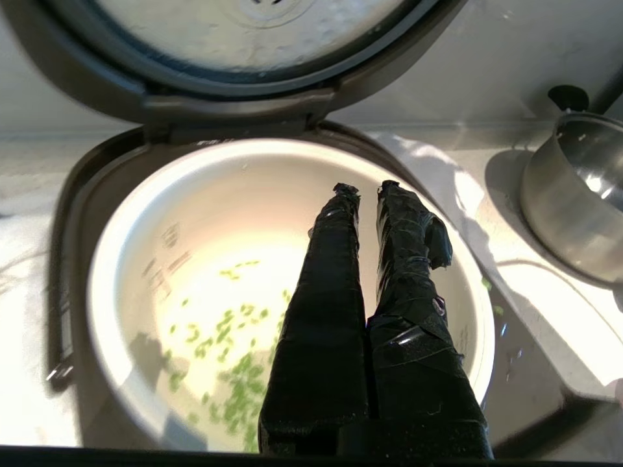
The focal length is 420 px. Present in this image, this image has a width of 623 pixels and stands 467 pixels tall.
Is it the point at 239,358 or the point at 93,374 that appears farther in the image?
the point at 239,358

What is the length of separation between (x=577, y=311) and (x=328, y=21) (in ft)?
1.576

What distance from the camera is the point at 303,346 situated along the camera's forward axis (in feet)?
0.272

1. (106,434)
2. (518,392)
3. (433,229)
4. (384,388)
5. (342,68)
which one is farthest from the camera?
(342,68)

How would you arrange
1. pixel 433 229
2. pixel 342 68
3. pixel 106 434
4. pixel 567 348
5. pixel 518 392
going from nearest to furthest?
1. pixel 433 229
2. pixel 106 434
3. pixel 518 392
4. pixel 342 68
5. pixel 567 348

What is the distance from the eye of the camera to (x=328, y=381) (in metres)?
0.076

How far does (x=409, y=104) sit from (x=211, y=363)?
444mm

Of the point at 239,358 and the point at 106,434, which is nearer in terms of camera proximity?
the point at 106,434

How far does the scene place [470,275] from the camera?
0.929 ft

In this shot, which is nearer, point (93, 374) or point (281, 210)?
point (93, 374)

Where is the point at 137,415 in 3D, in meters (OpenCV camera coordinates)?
(-0.079, 0.083, 0.192)

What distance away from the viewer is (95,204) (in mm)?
281

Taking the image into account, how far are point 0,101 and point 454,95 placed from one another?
54.7 centimetres

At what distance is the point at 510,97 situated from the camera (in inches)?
25.88

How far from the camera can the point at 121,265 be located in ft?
0.785

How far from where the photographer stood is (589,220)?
49.6cm

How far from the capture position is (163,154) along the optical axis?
1.051ft

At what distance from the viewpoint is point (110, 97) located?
26.2cm

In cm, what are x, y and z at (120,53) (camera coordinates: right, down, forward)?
(-10.5, -9.9, 23.6)

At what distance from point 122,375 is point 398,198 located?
0.152 metres

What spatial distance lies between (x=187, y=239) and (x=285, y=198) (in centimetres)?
8.7

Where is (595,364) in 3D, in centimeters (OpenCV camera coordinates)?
(33.0, 15.2, 48.9)

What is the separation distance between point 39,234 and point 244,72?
26.8 centimetres
